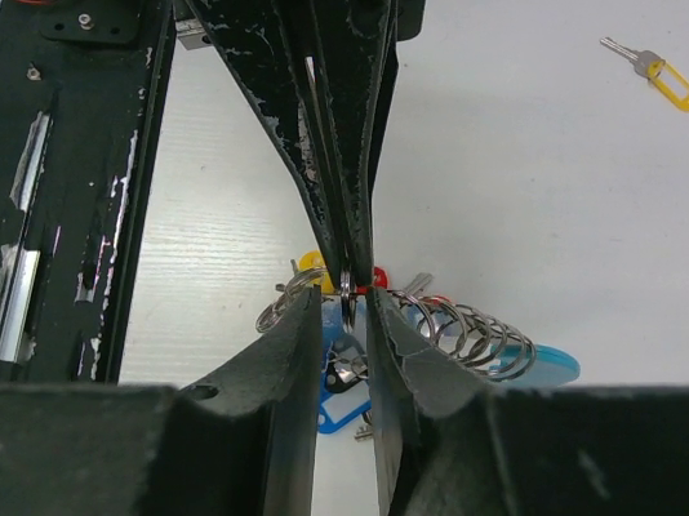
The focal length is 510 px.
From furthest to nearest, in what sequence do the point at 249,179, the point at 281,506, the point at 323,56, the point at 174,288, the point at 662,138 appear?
the point at 662,138 → the point at 249,179 → the point at 174,288 → the point at 323,56 → the point at 281,506

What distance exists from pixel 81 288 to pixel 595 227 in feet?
1.134

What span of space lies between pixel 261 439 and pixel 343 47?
8.5 centimetres

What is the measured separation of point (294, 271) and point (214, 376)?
0.803ft

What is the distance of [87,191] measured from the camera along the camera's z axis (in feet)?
1.098

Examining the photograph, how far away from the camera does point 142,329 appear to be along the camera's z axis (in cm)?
31.6

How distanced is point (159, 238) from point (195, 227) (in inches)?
0.95

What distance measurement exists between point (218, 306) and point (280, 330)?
0.225 metres

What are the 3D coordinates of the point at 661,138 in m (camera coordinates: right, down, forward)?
(0.240, -0.090, 0.372)

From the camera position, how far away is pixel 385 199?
347mm

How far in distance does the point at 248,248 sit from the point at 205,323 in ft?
0.180

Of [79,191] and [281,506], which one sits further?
[79,191]

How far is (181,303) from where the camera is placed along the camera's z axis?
321 millimetres

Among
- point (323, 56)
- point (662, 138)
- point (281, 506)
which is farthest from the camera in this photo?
point (662, 138)

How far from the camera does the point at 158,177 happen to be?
0.342 m

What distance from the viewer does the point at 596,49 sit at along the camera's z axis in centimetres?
38.9

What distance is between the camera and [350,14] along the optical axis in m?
0.102

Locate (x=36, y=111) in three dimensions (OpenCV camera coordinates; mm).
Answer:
(-213, -101, 344)

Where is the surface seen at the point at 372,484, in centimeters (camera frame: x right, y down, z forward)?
(1.6, 13.3, 29.9)

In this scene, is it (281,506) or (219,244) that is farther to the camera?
(219,244)

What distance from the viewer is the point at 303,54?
10.9cm

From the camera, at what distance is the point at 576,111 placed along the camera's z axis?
1.225 feet
